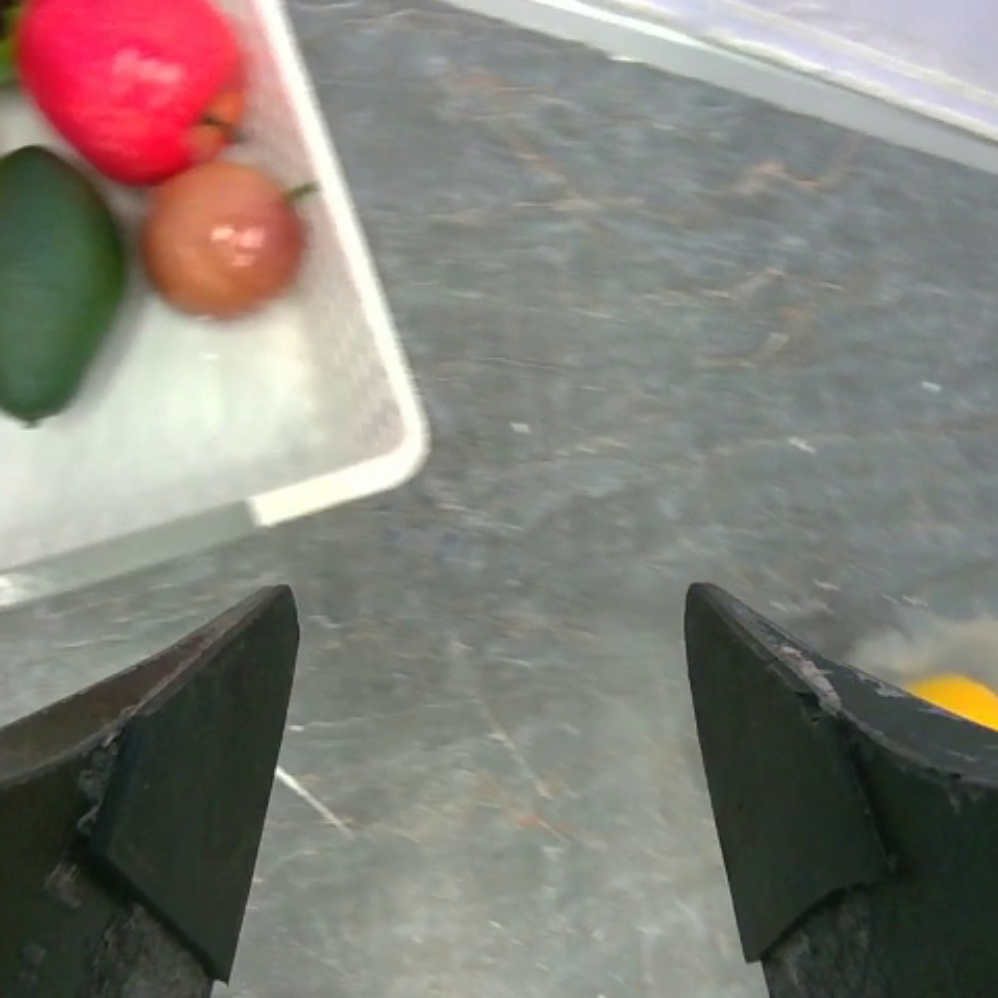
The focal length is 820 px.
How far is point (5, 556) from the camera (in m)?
0.310
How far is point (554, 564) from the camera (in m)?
0.386
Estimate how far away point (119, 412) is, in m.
0.332
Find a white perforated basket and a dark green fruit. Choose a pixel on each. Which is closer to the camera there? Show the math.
White perforated basket: at (206, 431), depth ≈ 34.3 cm
Dark green fruit: at (36, 238), depth ≈ 28.2 cm
Comparison: 28.2 < 34.3
Closer: dark green fruit
